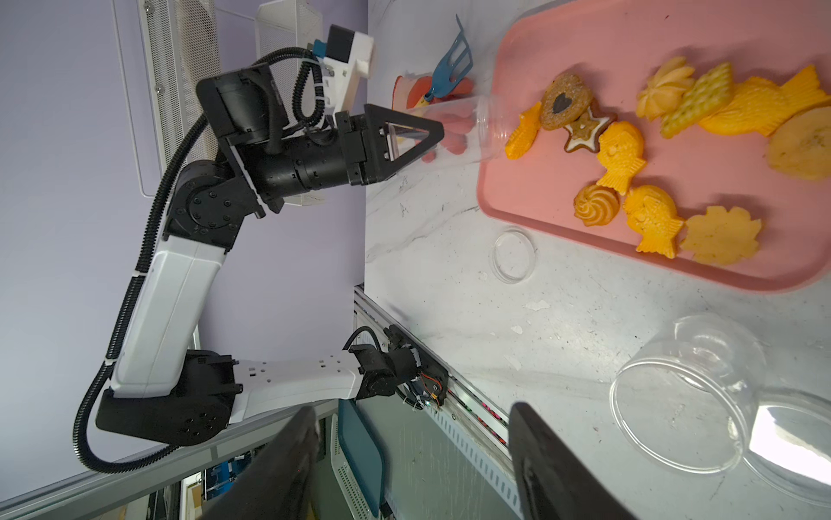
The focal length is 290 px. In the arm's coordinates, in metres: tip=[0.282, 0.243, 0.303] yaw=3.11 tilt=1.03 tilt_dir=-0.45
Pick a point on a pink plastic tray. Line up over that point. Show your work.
Pink plastic tray: at (610, 40)
Spot straight below the gripper: (690, 297)
Offset right in the picture ~ -0.071 m
Offset up in the picture ~ 0.222 m
Picture right, in the arm's axes = (cos(yaw), sin(yaw)) = (cos(3.11), sin(3.11)) = (-1.000, 0.032)
Picture up, in the arm's axes = (-sin(yaw), cos(yaw)) = (-0.032, -1.000)
Move = offset right * picture right + offset up * picture up = -0.071 * (-1.000, 0.032) + 0.222 * (-0.032, -1.000) = (0.064, -0.224) m
Goal = tip + move = (0.282, 0.243) + (0.064, -0.224) = (0.346, 0.019) m
Length of the move = sqrt(0.064**2 + (-0.224)**2) = 0.233 m
Lined up before moving (within 0.02 m)? 0.233 >= 0.02, so no
